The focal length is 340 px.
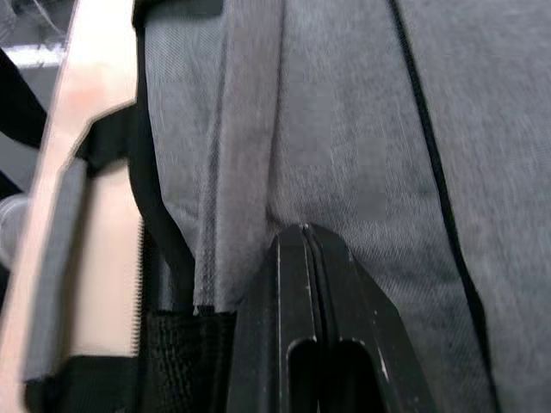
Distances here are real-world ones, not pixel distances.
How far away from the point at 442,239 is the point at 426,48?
0.184 feet

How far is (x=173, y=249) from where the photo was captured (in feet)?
0.337

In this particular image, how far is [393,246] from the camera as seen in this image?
0.086m

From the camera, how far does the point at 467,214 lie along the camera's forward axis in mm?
80

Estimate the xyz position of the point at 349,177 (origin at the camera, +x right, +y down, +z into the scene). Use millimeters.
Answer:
(20, -8, 95)

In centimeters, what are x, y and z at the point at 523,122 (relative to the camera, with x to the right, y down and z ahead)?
(6.2, -2.1, 8.4)

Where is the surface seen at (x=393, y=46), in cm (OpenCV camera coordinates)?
(3.5, -4.8, 10.1)

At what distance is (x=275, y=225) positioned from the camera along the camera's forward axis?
0.317 feet

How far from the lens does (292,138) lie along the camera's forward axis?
103mm

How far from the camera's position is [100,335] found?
0.425 ft

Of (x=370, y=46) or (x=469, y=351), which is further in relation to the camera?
(x=370, y=46)

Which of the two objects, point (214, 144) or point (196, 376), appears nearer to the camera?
point (196, 376)

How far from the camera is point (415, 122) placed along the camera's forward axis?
9.3 centimetres

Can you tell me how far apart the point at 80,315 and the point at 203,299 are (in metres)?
0.084

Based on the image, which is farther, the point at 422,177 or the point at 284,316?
the point at 422,177

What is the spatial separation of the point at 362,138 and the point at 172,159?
6.0 cm

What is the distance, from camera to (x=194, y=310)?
0.084 m

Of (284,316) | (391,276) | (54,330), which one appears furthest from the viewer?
(54,330)

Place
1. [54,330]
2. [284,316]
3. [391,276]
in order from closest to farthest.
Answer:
[284,316]
[391,276]
[54,330]

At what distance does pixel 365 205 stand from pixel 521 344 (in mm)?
46

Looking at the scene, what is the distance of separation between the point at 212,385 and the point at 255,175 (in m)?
0.053

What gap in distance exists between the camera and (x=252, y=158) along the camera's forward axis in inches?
3.82

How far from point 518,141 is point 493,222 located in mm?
22
